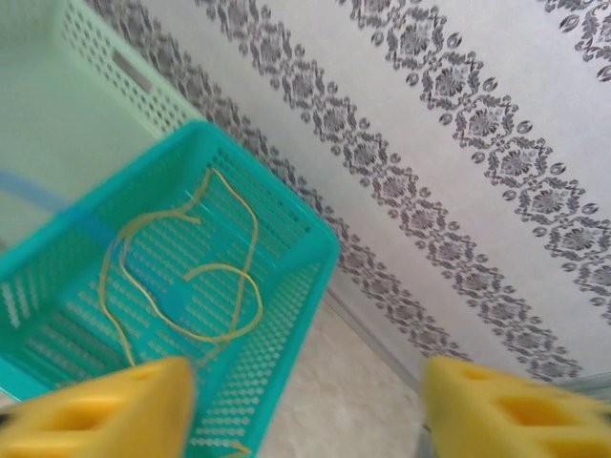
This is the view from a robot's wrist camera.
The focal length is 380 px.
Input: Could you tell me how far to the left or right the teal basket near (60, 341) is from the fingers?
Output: 0.239 metres left
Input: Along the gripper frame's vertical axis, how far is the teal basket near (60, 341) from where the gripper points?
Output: 0.181 metres down
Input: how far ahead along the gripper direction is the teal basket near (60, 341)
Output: Approx. 0.214 metres
